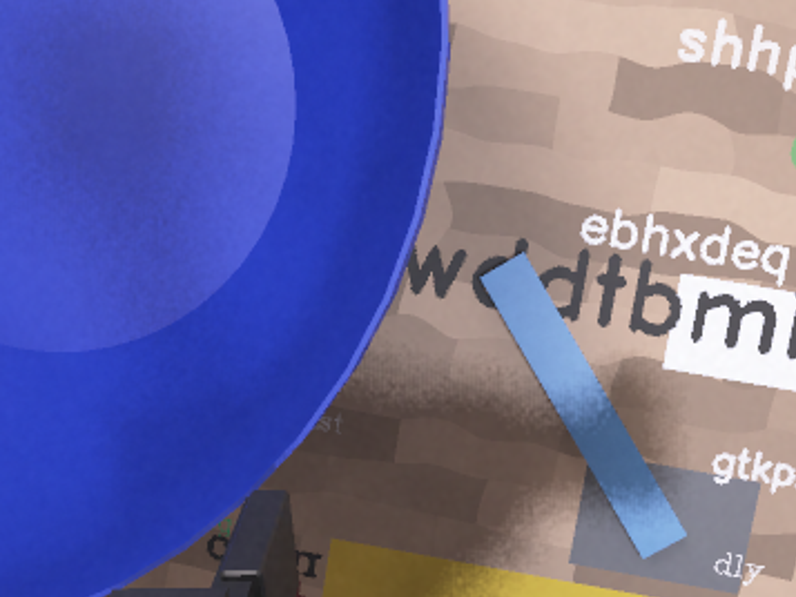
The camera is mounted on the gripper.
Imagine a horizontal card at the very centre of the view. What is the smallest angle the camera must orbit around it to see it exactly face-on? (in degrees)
8 degrees
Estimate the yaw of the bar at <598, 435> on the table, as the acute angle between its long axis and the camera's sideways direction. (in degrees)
59 degrees
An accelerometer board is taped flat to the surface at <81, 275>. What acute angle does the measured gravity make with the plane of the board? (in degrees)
90 degrees
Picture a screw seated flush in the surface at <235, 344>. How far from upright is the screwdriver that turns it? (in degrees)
51 degrees
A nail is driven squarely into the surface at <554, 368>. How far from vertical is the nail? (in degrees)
0 degrees
